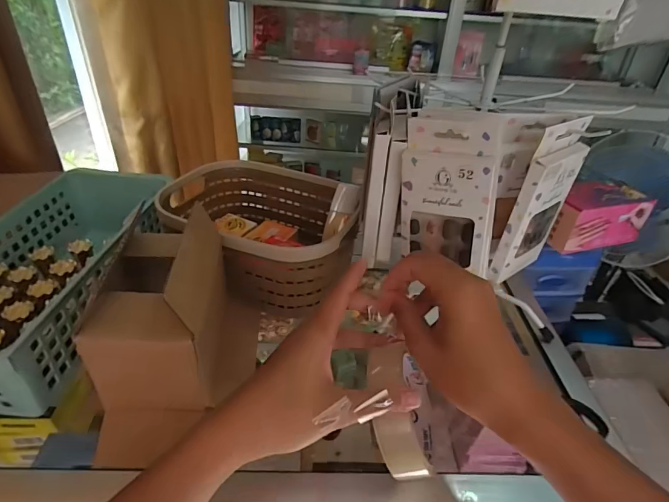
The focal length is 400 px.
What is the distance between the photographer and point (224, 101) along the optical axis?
1.429 meters

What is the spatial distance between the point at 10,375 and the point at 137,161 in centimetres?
89.0

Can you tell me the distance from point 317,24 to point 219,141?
79.9 centimetres

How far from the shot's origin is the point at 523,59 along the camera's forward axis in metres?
1.867

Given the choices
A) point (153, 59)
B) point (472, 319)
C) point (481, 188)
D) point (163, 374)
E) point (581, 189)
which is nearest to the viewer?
point (472, 319)

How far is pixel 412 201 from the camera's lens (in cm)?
32.5

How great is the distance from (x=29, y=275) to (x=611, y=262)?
4.926 ft

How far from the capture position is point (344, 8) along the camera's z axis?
1741 mm

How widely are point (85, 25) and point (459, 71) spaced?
4.442 feet

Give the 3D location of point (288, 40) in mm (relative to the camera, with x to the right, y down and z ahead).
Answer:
(-205, -948, 1805)

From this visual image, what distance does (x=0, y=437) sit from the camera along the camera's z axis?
1.617ft

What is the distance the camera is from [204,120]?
1297 millimetres

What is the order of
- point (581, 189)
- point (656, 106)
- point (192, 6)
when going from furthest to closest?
point (656, 106)
point (192, 6)
point (581, 189)

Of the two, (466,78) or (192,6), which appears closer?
(192,6)

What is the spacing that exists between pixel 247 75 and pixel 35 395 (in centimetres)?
165.4

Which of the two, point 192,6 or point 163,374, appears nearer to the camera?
point 163,374

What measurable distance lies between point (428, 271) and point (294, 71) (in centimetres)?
168.4

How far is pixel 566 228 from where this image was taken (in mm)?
518

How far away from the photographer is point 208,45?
4.118 ft

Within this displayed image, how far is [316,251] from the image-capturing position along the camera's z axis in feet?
1.275

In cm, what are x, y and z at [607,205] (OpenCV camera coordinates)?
(35.0, -5.8, 51.4)

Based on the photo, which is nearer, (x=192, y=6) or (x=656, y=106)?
(x=192, y=6)

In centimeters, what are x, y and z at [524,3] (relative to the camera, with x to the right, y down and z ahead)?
(11.1, -14.4, 23.4)
